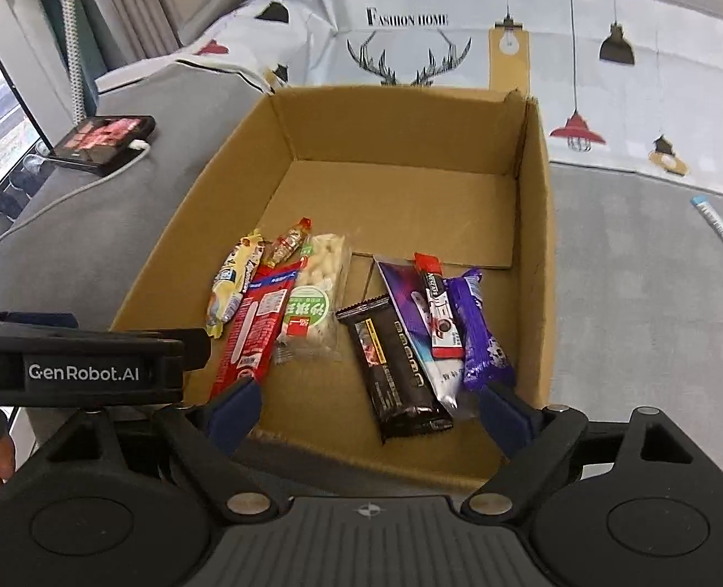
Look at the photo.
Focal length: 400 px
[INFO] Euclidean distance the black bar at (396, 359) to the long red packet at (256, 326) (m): 0.114
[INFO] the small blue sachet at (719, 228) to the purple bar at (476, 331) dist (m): 0.364
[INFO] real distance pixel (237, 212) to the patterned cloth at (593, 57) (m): 0.520
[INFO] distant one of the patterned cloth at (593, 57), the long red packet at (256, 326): patterned cloth
